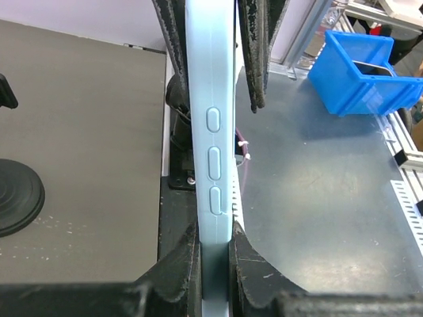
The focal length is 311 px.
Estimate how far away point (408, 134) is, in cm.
75.7
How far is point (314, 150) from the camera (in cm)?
62.5
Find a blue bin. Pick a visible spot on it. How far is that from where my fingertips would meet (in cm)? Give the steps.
Where the fingertips would meet: at (216, 230), depth ≈ 14.9 cm
Blue bin: at (357, 71), depth ≈ 61.8 cm
Ahead = object depth − fingertip depth = 61.8 − 14.9 = 46.9 cm
Right of the fingertips ≈ 28.7 cm
Down from the fingertips ≈ -25.9 cm
Total distance = √(ahead² + right² + down²) = √(46.9² + 28.7² + (-25.9)²) = 60.8 cm
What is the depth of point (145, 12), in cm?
65.4
